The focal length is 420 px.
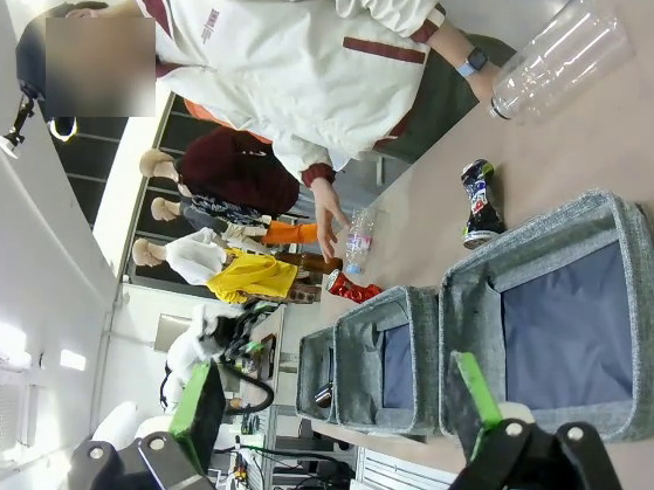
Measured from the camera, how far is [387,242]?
37.38 inches

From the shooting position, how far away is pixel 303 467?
2.558 m

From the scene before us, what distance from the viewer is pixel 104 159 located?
5.017 metres

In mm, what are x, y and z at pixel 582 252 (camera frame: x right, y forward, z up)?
(277, 404, -6)

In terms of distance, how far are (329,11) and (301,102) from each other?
19.3cm

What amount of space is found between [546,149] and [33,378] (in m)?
3.673

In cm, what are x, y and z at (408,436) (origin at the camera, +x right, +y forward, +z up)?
(14.4, 68.0, -33.4)

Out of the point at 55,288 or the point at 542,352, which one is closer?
the point at 542,352

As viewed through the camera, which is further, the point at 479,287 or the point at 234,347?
the point at 234,347

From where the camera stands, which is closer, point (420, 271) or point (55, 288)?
point (420, 271)

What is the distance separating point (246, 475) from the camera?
2344mm

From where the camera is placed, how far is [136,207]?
5.269 m

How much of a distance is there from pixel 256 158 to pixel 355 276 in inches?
46.65

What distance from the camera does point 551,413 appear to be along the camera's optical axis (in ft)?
1.320

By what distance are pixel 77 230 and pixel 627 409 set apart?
4.288 metres

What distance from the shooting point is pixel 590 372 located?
37.0 centimetres

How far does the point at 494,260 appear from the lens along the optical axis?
1.630 ft
